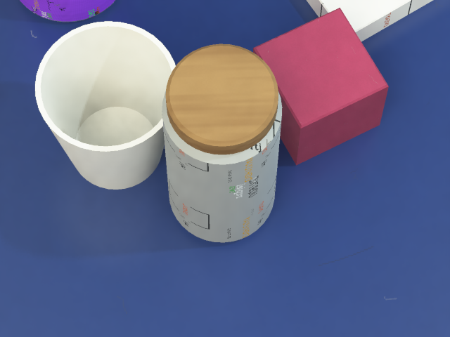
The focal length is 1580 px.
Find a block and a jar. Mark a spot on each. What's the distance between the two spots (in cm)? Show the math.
Block: pixel (323, 85), depth ≈ 89.5 cm
Jar: pixel (221, 142), depth ≈ 78.6 cm
Difference in the image plane ≈ 6.7 cm
Depth difference = 89.5 − 78.6 = 10.9 cm
Total distance = √(difference in the image plane² + depth difference²) = √(6.7² + 10.9²) = 12.8 cm
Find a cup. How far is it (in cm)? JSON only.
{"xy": [107, 100], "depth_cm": 94.1}
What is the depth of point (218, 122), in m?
0.789
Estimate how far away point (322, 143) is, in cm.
92.6
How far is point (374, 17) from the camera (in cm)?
95.2
